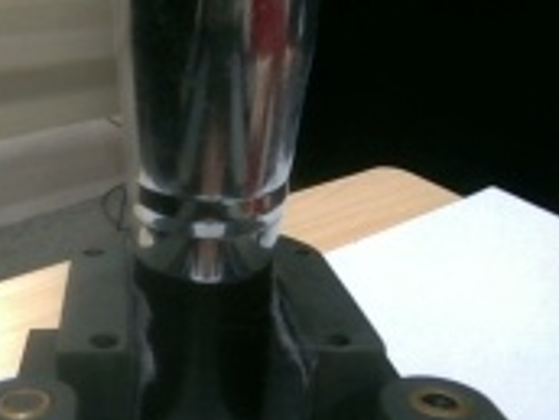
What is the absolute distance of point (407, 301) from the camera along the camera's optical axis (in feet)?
1.584

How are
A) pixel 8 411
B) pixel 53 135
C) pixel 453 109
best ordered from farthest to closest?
pixel 53 135, pixel 453 109, pixel 8 411

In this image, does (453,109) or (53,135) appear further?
(53,135)

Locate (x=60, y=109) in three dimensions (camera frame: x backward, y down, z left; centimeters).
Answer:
(-164.0, -24.4, 52.5)

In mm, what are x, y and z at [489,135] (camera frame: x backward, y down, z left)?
(-1253, -119, -328)

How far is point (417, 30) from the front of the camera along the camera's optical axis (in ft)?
4.303

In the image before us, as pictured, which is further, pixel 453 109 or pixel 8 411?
pixel 453 109

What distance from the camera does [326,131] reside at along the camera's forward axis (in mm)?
1527

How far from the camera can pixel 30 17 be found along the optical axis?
146.4 cm

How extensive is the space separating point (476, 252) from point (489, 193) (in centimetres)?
11.4

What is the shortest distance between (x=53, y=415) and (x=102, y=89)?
1.738 m

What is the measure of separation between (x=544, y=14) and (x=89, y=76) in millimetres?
982

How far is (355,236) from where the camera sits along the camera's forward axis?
58.8 cm

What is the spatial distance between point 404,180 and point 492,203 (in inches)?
3.50

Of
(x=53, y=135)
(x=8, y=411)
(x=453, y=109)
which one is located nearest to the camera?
(x=8, y=411)

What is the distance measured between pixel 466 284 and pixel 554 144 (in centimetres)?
72.7

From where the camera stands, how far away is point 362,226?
0.606 metres

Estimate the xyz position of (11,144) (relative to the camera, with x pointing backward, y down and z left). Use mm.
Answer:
(-1656, -163, 658)

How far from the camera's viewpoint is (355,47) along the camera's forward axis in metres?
1.420

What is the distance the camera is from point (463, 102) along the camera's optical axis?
4.180ft

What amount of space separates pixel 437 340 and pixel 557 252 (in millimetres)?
185

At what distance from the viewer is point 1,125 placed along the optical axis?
5.019 feet
